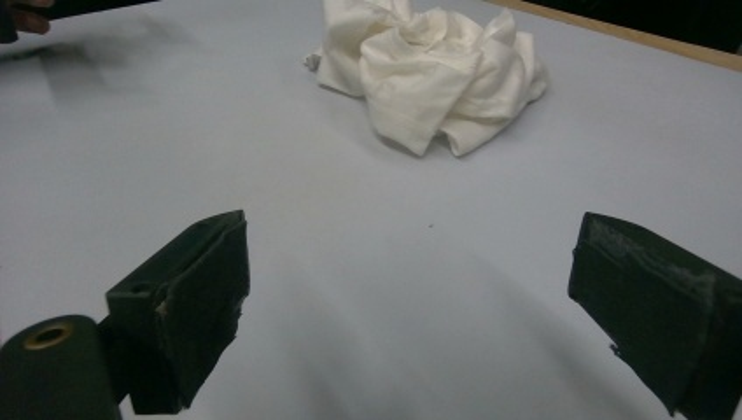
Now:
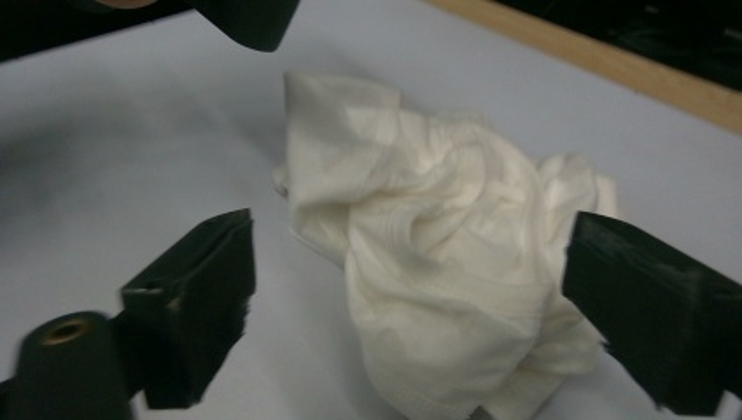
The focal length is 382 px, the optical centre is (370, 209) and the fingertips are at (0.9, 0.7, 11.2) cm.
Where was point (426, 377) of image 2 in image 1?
[407, 100]
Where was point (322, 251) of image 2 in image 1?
[341, 87]
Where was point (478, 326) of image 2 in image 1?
[438, 71]
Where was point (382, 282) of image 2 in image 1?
[381, 62]
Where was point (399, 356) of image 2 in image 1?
[392, 93]
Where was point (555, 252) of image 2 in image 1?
[486, 46]
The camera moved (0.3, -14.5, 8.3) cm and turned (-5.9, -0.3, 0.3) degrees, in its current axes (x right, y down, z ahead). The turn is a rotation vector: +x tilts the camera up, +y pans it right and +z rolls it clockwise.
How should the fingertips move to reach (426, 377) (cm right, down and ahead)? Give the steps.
In image 1: (407, 100)
Lens distortion: small
With the camera's turn undone = (407, 100) rotated by (5.9, 0.3, -0.3) degrees = (410, 56)
Disparity in y = 56 - 377 = -321 px
Pixels from centre = 56 - 209 = -153 px
Depth = (focal length × move down - pixels from centre × move ahead) / disparity = (382 × (-14.5) - (-153) × 8.3) / (-321) = (-5539 - (-1269.9)) / (-321) = -4269.1 / (-321) = 13.3 cm
Right of the camera = (x - centre x) × depth / focal length = (426 - 370) × 13.3 / 382 = 1.9 cm
Down from the camera = (y - centre y) × depth / focal length = (377 - 209) × 13.3 / 382 = 5.8 cm
Offset = (right, down, depth) - fingertips = (1.9, 5.8, 13.3) - (0.9, 0.7, 11.2) = (1.0, 5.1, 2.1) cm
If I closed now, would that point be between the fingertips? no
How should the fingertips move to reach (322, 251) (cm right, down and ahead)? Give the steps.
In image 1: (341, 87)
Lens distortion: small
With the camera's turn undone = (341, 87) rotated by (5.9, 0.3, -0.3) degrees = (341, 42)
Disparity in y = 42 - 251 = -209 px
Pixels from centre = 42 - 209 = -167 px
Depth = (focal length × move down - pixels from centre × move ahead) / disparity = (382 × (-14.5) - (-167) × 8.3) / (-209) = (-5539 - (-1386.1)) / (-209) = -4152.9 / (-209) = 19.9 cm
Right of the camera = (x - centre x) × depth / focal length = (322 - 370) × 19.9 / 382 = -2.5 cm
Down from the camera = (y - centre y) × depth / focal length = (251 - 209) × 19.9 / 382 = 2.2 cm
Offset = (right, down, depth) - fingertips = (-2.5, 2.2, 19.9) - (0.9, 0.7, 11.2) = (-3.4, 1.5, 8.7) cm
If I closed now, would that point be between the fingertips? no
